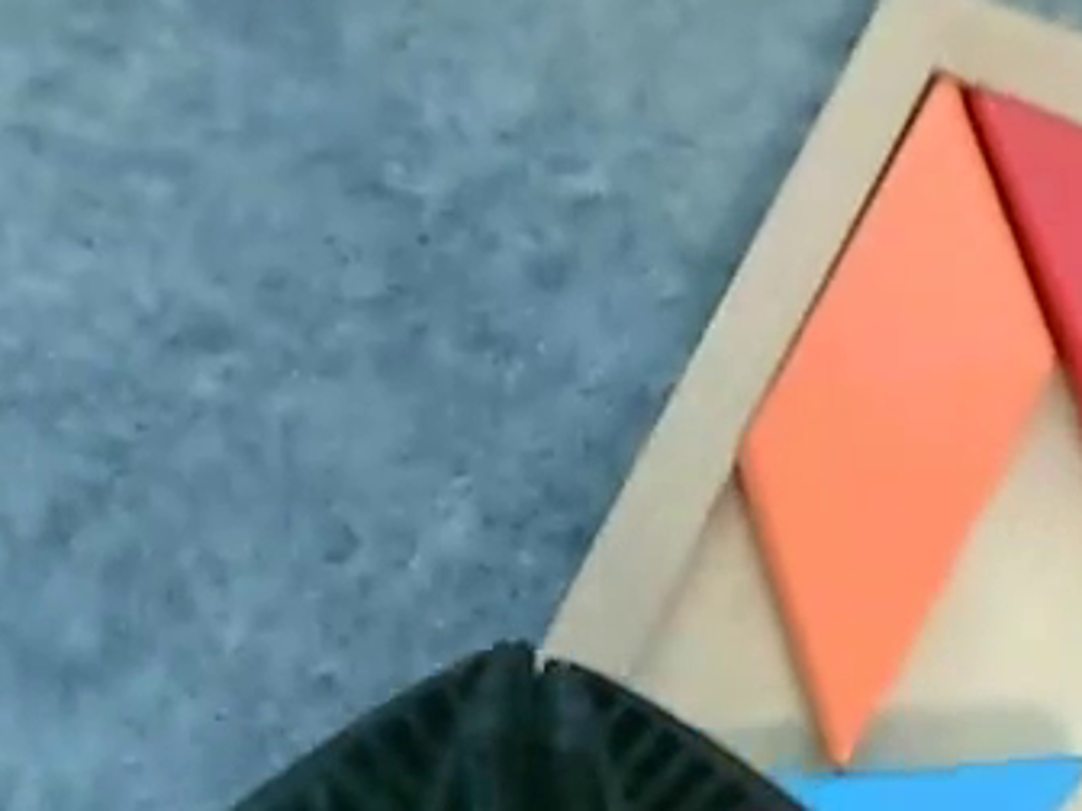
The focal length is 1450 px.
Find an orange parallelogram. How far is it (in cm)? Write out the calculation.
Pixel: (893, 416)
Endpoints: (785, 365), (999, 477)
Span in pixels = √((999 − 785)² + (477 − 365)²) = 242 px
True span ≈ 2.5 cm
Depth = focal length × true span / span in pixels = 1450 × 2.5 / 242 = 15.0 cm
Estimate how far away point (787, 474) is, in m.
0.153
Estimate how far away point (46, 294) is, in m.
0.182
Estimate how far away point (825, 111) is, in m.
0.161
